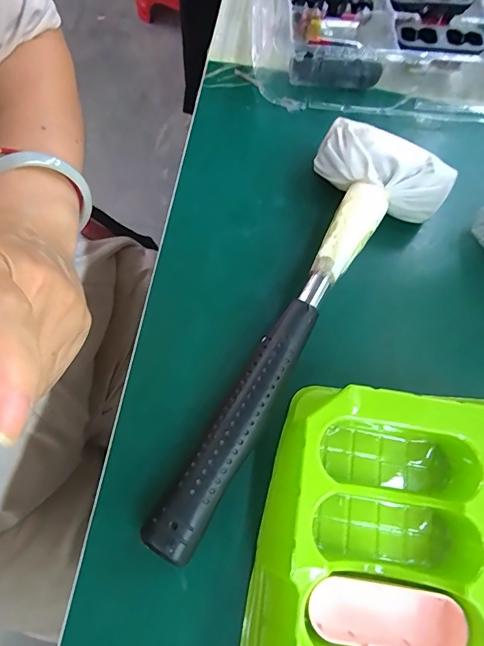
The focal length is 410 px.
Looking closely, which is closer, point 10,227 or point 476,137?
point 10,227

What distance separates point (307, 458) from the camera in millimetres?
179

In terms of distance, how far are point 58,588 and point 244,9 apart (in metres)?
0.49

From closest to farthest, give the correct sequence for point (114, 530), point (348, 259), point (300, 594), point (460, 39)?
point (300, 594)
point (114, 530)
point (348, 259)
point (460, 39)

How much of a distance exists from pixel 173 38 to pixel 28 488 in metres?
1.61

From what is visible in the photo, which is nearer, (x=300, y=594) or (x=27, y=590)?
(x=300, y=594)

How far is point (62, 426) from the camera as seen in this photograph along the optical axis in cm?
33.3

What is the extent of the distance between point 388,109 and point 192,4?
0.96 meters

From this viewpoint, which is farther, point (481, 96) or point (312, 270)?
point (481, 96)

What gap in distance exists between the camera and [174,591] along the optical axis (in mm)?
186

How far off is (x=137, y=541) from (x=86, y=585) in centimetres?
2.7

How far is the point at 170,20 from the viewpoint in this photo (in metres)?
1.40

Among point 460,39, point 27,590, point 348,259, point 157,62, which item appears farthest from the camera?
point 157,62

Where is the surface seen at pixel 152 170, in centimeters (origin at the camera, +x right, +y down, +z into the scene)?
(-27.6, -46.8, 126.3)

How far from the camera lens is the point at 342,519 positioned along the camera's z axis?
0.20m

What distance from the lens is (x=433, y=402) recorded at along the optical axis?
191 mm

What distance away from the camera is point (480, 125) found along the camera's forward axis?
288 millimetres

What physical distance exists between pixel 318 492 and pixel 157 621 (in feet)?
0.30

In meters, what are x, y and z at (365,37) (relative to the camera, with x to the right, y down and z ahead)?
(0.088, -0.205, 0.294)

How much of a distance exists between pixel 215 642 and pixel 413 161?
258 mm

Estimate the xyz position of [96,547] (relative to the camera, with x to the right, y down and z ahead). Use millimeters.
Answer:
(-67, 103, 191)

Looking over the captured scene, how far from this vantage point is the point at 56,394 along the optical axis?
324 mm

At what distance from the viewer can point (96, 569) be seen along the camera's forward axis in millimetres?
188
